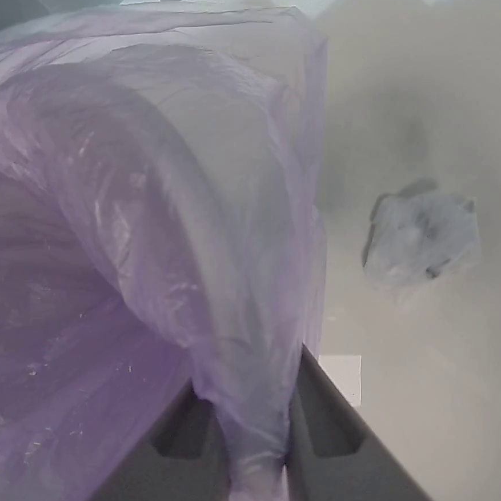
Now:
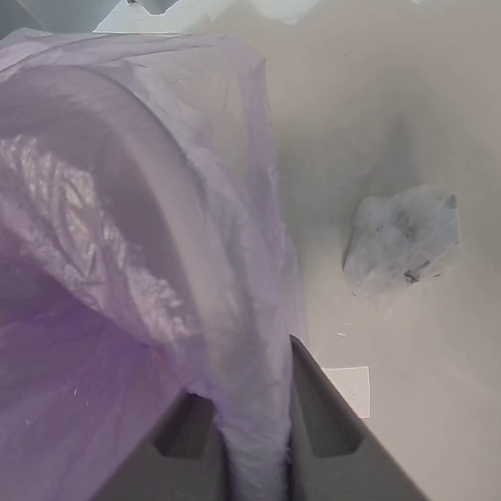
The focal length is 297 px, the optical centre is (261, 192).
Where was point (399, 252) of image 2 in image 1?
[420, 250]
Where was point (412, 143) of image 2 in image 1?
[427, 145]
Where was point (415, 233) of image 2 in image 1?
[435, 233]
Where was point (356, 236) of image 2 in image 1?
[377, 234]
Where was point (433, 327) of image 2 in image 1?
[444, 318]
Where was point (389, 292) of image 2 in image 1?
[409, 286]
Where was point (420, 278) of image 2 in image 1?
[440, 274]
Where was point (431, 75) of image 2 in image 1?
[444, 79]
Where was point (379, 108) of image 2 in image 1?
[396, 111]
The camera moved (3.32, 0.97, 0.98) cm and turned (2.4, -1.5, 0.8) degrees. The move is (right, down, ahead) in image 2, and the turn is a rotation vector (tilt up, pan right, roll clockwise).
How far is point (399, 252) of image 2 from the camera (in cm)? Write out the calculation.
In image 1: (420, 250)
Lens distortion: too large to triangulate
Estimated depth ≈ 21.0 cm
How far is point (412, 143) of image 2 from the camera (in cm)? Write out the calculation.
In image 1: (427, 145)
Lens distortion: too large to triangulate
Estimated depth ≈ 29.4 cm
